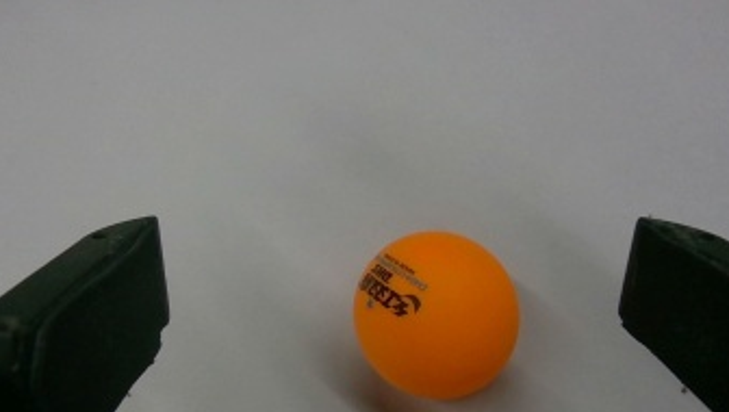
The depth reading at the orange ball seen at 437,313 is 10 cm.
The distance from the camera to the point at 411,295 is 10 cm.
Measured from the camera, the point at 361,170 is 16 cm away.
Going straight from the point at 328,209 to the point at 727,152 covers 14 cm.
